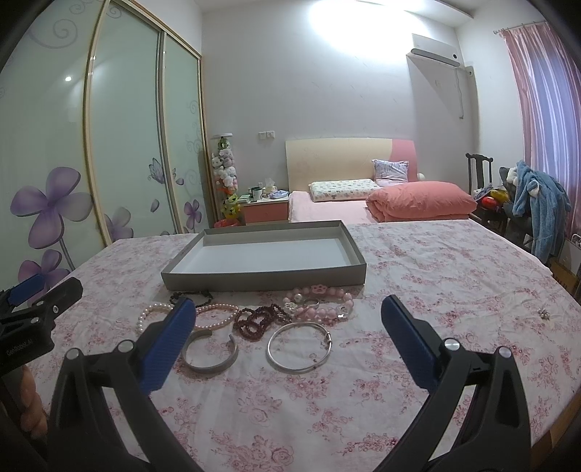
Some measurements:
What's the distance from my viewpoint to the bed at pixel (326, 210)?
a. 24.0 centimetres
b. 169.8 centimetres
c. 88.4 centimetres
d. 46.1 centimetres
b
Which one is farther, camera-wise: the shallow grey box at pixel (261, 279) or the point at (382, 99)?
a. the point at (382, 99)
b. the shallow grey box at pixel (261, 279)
a
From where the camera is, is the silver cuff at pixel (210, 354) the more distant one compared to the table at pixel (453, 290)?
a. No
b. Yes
a
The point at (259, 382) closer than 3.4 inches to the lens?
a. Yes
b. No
b
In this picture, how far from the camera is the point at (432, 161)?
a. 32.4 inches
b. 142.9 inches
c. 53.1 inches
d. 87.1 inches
d
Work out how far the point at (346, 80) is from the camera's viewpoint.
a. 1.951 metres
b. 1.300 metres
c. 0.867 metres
a
